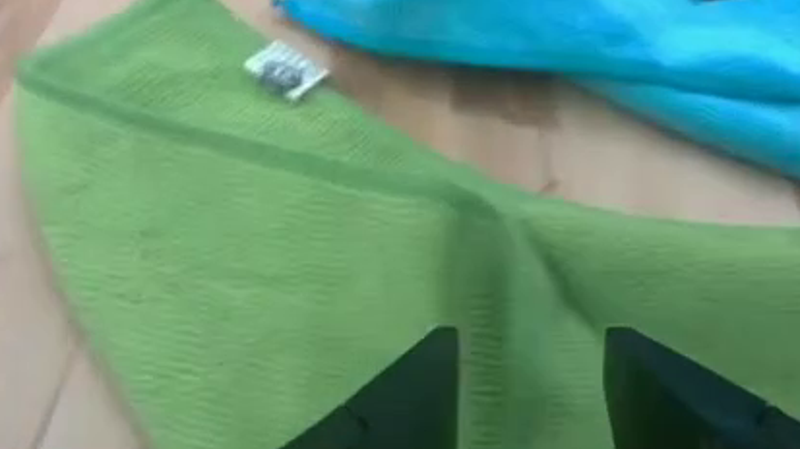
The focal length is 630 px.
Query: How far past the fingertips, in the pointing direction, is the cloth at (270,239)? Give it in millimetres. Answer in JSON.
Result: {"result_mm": 67}
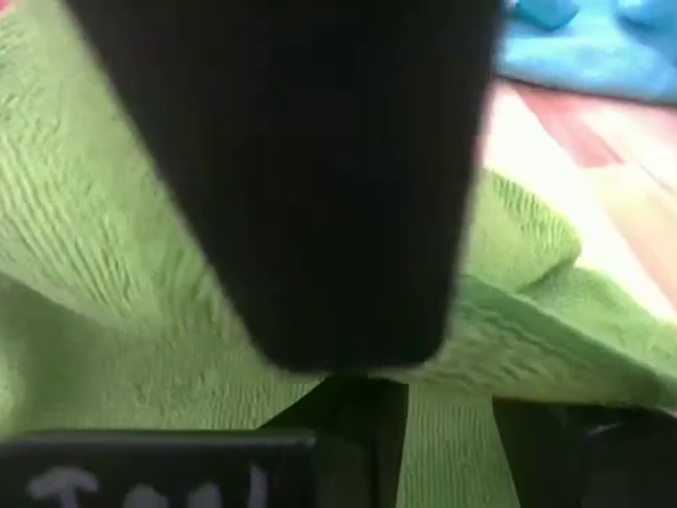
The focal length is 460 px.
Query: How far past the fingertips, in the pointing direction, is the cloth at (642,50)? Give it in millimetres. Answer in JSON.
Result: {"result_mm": 221}
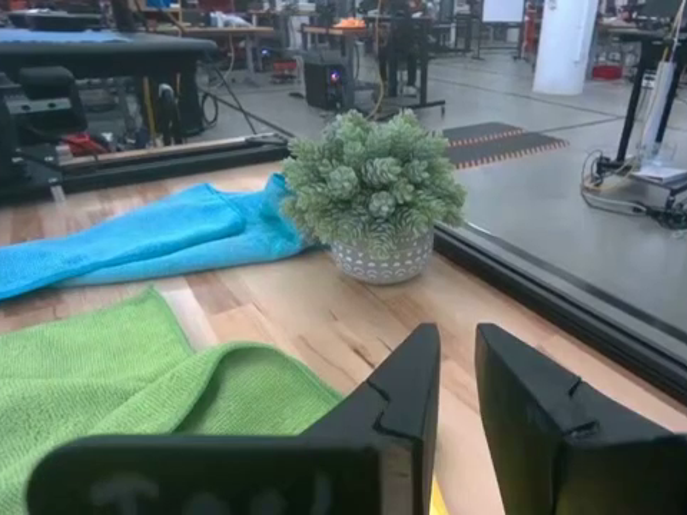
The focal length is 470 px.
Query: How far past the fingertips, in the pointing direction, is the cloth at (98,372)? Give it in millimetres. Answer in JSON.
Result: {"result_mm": 168}
